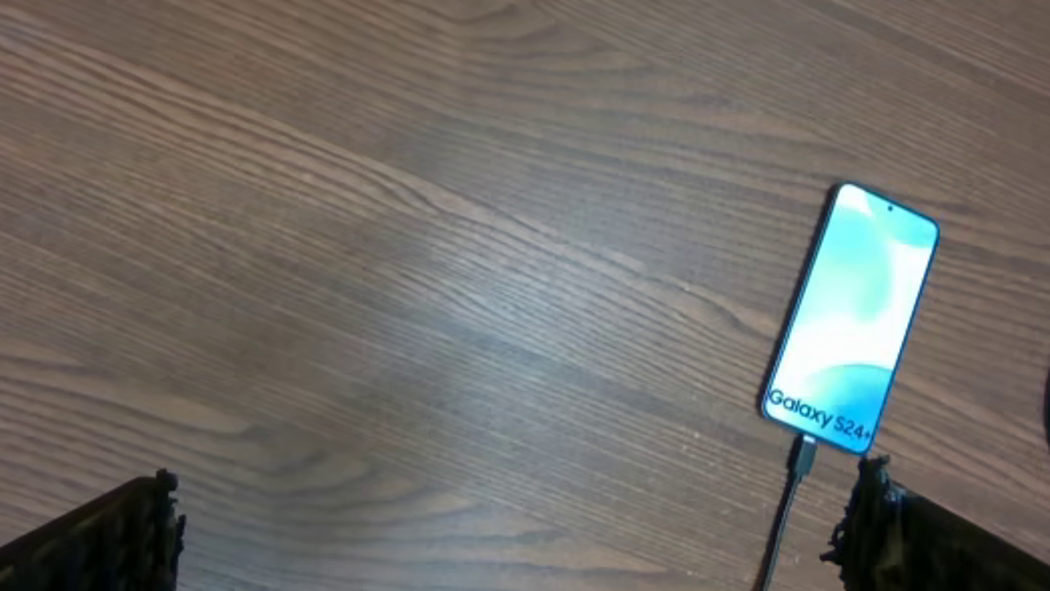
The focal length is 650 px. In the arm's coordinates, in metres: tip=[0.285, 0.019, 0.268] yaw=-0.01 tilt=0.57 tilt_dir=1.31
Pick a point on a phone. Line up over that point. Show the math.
Phone: at (854, 311)
Going straight down, the gripper lands at: (413, 388)
Gap right in the picture ≈ 0.268 m
Gap up in the picture ≈ 0.048 m
Picture right, in the arm's axes = (cos(yaw), sin(yaw)) = (cos(-0.01), sin(-0.01)) = (1.000, -0.010)
Picture up, in the arm's axes = (-sin(yaw), cos(yaw)) = (0.010, 1.000)
Move = gap right × picture right + gap up × picture up = 0.268 × (1.000, -0.010) + 0.048 × (0.010, 1.000) = (0.268, 0.045) m
Goal = tip + move = (0.285, 0.019) + (0.268, 0.045) = (0.553, 0.064) m
Length of the move = √(0.268² + 0.045²) = 0.272 m
Lined up already (within 0.02 m)? 0.272 ≥ 0.02, so no
